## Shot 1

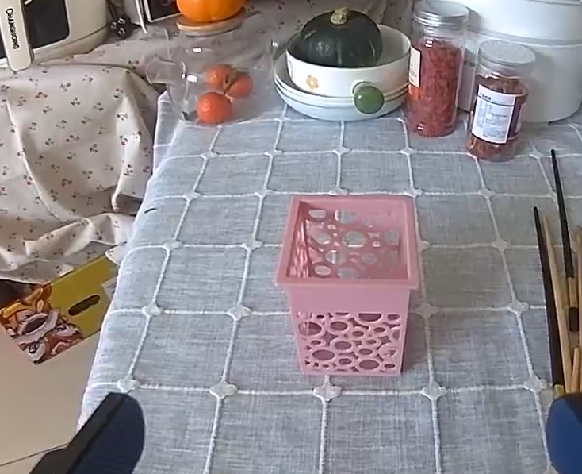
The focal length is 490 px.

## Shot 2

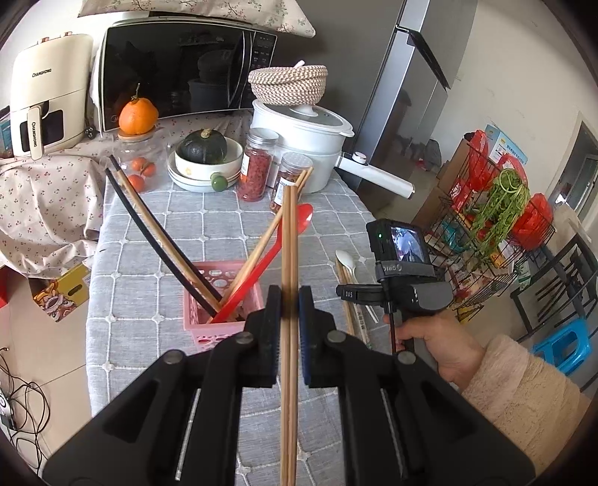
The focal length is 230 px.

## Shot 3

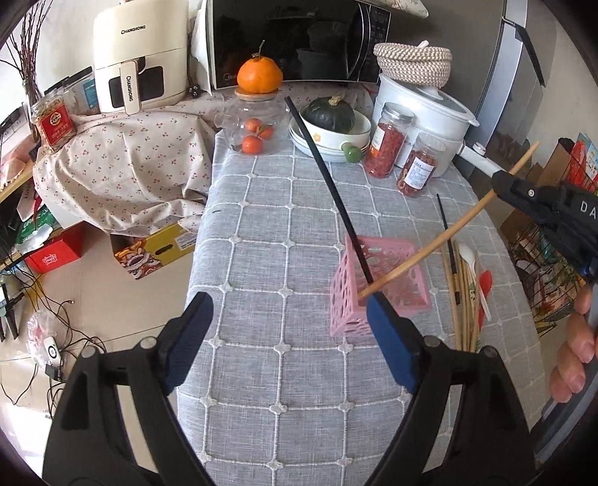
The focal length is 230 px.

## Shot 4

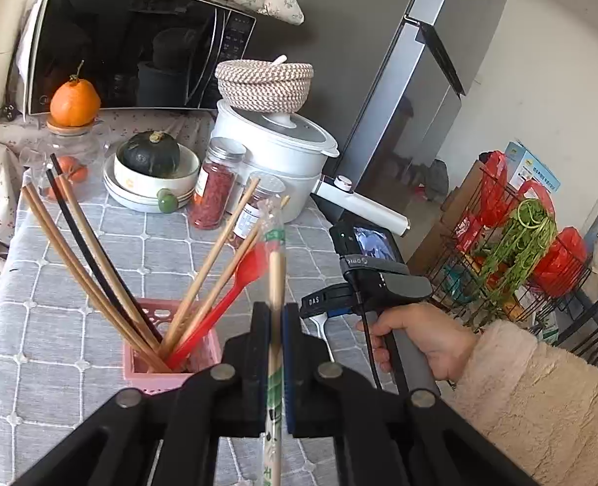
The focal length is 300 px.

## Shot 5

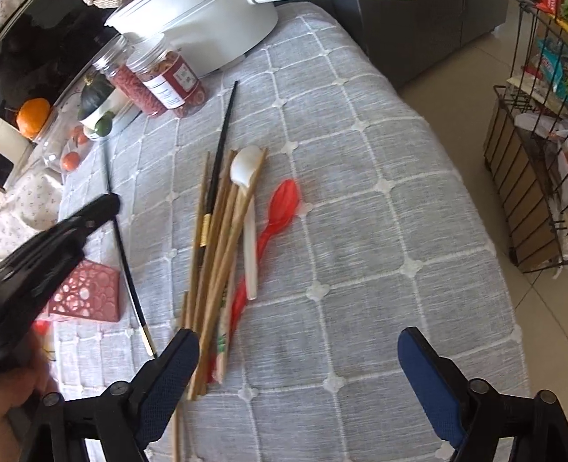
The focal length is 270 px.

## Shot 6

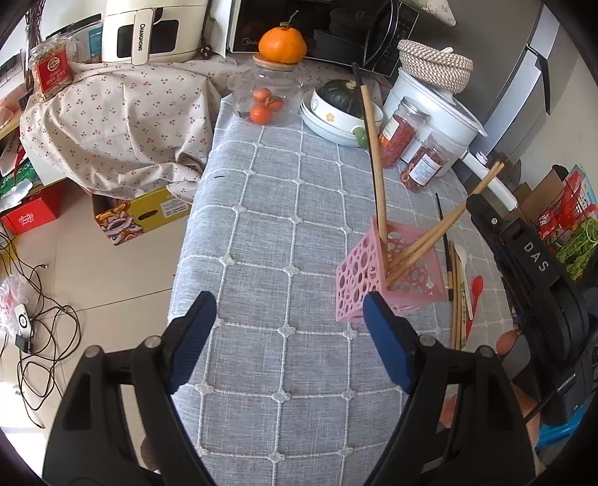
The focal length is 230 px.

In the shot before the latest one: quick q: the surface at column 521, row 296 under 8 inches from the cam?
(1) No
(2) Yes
1
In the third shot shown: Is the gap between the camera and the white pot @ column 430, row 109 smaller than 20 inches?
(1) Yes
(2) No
1
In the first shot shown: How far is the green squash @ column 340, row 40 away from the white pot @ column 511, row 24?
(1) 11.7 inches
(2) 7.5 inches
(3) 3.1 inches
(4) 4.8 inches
2
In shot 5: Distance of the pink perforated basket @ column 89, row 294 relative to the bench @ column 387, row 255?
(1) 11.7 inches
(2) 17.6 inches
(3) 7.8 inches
1
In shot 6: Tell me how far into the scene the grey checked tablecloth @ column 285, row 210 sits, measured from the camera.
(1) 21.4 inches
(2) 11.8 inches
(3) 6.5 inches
2
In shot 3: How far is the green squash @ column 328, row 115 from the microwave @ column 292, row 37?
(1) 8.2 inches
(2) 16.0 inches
1
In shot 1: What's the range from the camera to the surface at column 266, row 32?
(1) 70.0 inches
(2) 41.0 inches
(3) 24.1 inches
3
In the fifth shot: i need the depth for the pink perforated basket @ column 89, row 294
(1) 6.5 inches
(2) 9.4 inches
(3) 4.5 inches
2
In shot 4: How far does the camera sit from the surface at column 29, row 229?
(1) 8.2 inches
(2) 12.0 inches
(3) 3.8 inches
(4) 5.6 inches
2
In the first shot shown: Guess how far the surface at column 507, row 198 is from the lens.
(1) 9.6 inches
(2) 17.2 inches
2
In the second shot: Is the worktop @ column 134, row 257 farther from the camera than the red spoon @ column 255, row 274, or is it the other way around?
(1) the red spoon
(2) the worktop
2
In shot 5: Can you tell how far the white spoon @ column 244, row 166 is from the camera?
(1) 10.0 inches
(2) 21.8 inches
1
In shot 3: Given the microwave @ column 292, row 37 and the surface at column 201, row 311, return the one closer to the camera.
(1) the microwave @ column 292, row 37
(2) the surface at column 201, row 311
2
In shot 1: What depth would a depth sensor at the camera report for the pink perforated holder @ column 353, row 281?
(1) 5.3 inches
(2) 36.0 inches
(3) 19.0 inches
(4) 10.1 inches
4
